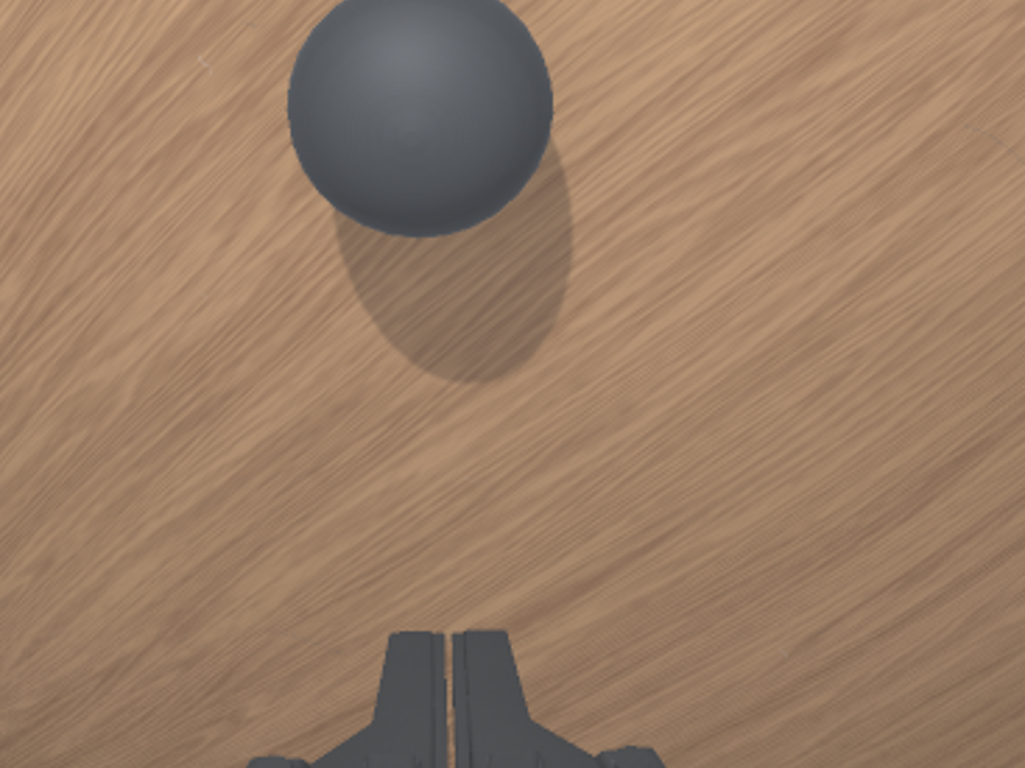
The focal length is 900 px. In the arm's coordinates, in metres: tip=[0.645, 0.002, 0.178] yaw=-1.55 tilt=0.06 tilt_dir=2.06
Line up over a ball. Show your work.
Ball: pixel (420, 107)
Where the gripper would land: (464, 264)
Error right in the picture ~ -0.009 m
Error up in the picture ~ 0.063 m
Picture right, in the arm's axes = (cos(yaw), sin(yaw)) = (cos(-1.55), sin(-1.55)) = (0.021, -1.000)
Picture up, in the arm's axes = (-sin(yaw), cos(yaw)) = (1.000, 0.021)
Move = error right * picture right + error up * picture up = -0.009 * (0.021, -1.000) + 0.063 * (1.000, 0.021) = (0.063, 0.010) m
New position = tip + move = (0.645, 0.002) + (0.063, 0.010) = (0.708, 0.012) m
Distance to move = sqrt(0.063**2 + 0.010**2) = 0.064 m
Lined up before the move (within 0.02 m)? 0.064 >= 0.02, so no
